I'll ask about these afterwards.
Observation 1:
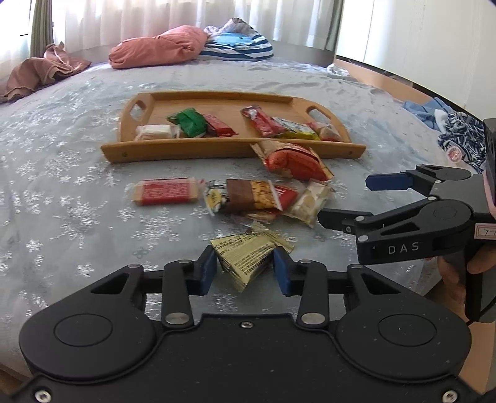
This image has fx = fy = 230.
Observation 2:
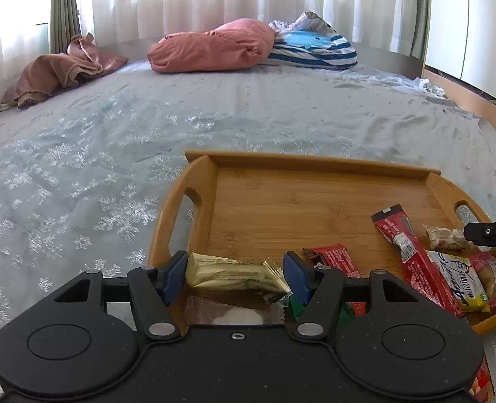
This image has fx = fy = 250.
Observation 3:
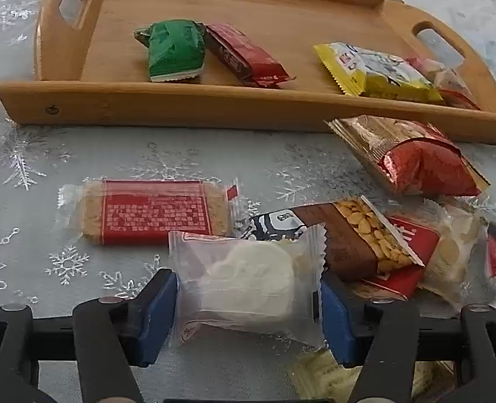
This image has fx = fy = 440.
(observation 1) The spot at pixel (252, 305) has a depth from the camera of 14.0 cm.
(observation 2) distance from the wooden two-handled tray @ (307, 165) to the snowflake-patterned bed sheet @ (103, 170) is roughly 25.8 cm
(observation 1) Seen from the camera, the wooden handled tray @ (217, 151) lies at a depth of 27.7 cm.
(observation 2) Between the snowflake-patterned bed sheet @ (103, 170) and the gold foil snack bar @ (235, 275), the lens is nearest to the gold foil snack bar.
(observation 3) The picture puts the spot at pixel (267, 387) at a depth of 14.7 cm.
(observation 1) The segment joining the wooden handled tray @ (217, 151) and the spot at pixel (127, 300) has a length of 23.1 cm.
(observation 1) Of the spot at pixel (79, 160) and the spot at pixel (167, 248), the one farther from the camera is the spot at pixel (79, 160).
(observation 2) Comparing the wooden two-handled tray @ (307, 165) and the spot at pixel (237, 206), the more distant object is the wooden two-handled tray @ (307, 165).
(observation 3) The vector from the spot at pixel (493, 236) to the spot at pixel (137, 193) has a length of 17.7 cm.
